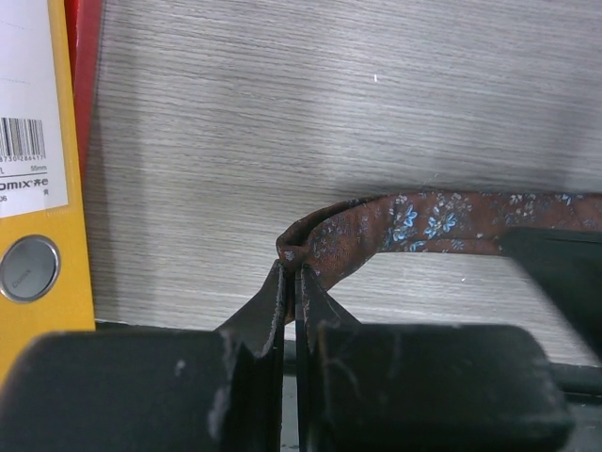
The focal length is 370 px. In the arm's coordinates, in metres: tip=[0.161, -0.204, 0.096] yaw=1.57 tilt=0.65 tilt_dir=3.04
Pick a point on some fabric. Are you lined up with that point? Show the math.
Fabric: pixel (335, 239)
Spot straight below the gripper: (284, 225)
Offset right in the image ≈ 0.021 m
Offset up in the image ≈ 0.007 m (as if seen from straight overhead; perspective puts the point's pixel below the landing spot)
Image right, in the arm's axes = (cos(yaw), sin(yaw)) = (cos(1.57), sin(1.57)) = (0.001, 1.000)
Image up, in the arm's axes = (-sin(yaw), cos(yaw)) = (-1.000, 0.001)
Move = offset right × image right + offset up × image up = 0.021 × (0.001, 1.000) + 0.007 × (-1.000, 0.001) = (-0.007, 0.021) m
New position = tip + move = (0.161, -0.204) + (-0.007, 0.021) = (0.154, -0.183) m
Distance to move = √((-0.007)² + 0.021²) = 0.022 m
Lined up (within 0.02 m)? 0.022 ≥ 0.02, so no
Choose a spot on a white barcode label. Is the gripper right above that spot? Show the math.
White barcode label: pixel (22, 136)
Spot straight below the gripper: (284, 225)
Offset right in the image ≈ -0.110 m
Offset up in the image ≈ 0.054 m
Image right, in the arm's axes = (cos(yaw), sin(yaw)) = (cos(1.57), sin(1.57)) = (0.001, 1.000)
Image up, in the arm's axes = (-sin(yaw), cos(yaw)) = (-1.000, 0.001)
Move = offset right × image right + offset up × image up = -0.110 × (0.001, 1.000) + 0.054 × (-1.000, 0.001) = (-0.054, -0.110) m
New position = tip + move = (0.161, -0.204) + (-0.054, -0.110) = (0.107, -0.314) m
Distance to move = √((-0.054)² + (-0.110)²) = 0.123 m
Lined up (within 0.02 m)? 0.123 ≥ 0.02, so no
